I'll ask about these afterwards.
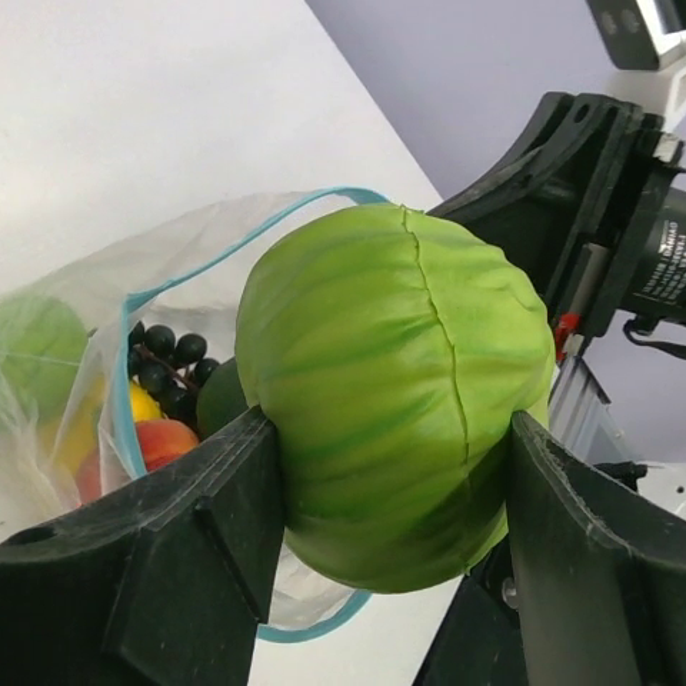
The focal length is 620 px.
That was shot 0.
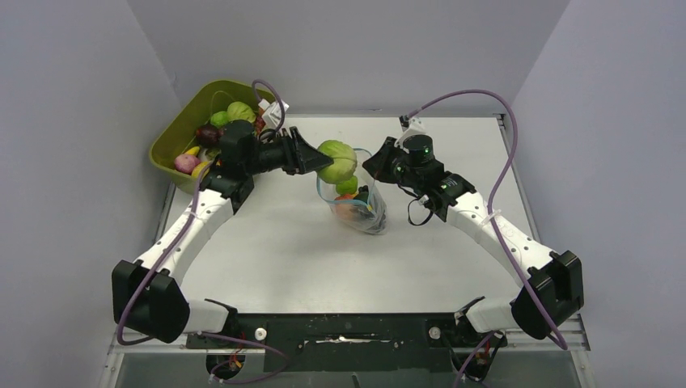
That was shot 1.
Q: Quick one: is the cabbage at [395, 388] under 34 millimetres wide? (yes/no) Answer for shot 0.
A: No
